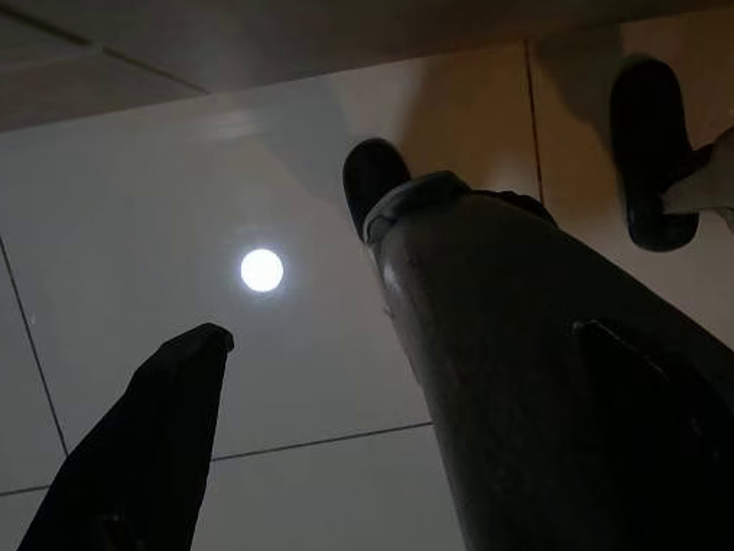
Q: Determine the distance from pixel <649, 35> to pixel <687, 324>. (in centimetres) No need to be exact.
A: approximately 54 cm
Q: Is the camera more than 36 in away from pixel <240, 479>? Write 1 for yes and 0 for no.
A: 0
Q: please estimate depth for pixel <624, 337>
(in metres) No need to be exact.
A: approximately 0.10 m
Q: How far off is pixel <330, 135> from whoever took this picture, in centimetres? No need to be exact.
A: approximately 57 cm
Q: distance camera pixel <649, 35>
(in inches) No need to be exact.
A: approximately 22 in
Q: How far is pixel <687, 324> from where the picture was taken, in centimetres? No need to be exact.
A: approximately 11 cm
